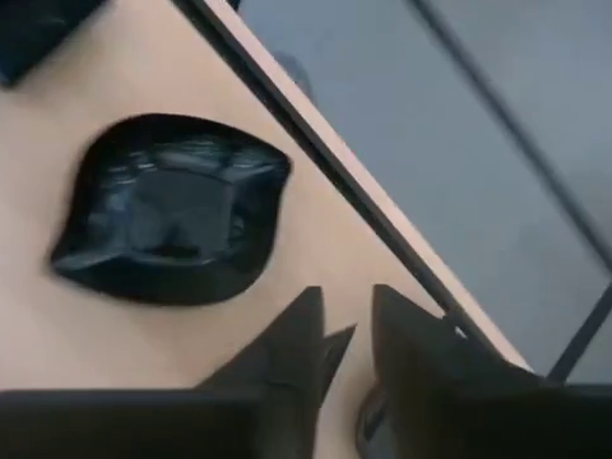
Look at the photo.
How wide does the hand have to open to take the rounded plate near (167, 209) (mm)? approximately 87 millimetres
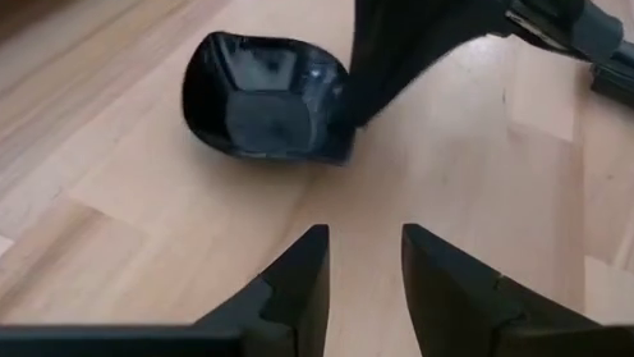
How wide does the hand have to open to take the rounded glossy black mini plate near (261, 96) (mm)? approximately 78 millimetres
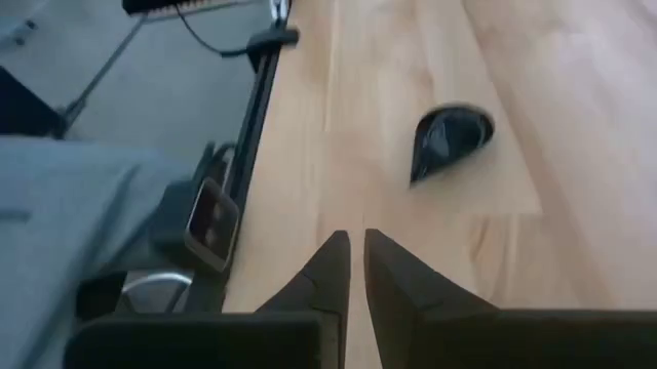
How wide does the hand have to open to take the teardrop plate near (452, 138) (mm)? approximately 60 millimetres
